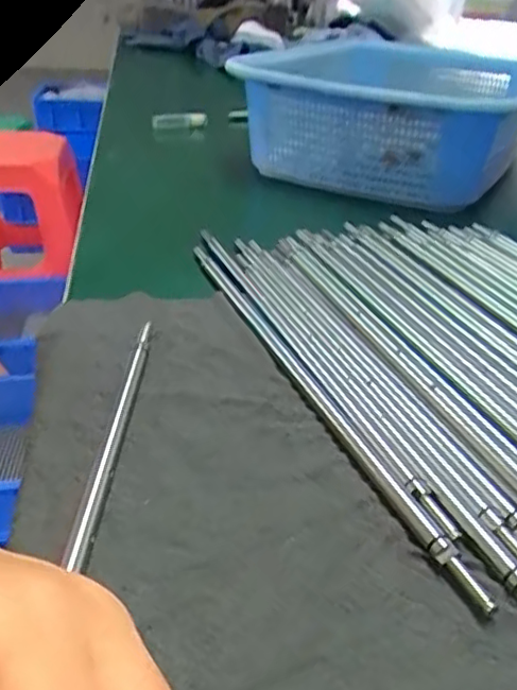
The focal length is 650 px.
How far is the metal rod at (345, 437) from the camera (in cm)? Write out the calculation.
Edge pixels: (198, 244), (492, 614)
Physical span ≈ 20.6 cm
Span in the image = √((492 - 198)² + (614 - 244)²) = 473 px
Depth = focal length · physical span / span in the image = 650 · 20.6 / 473 = 28.3 cm
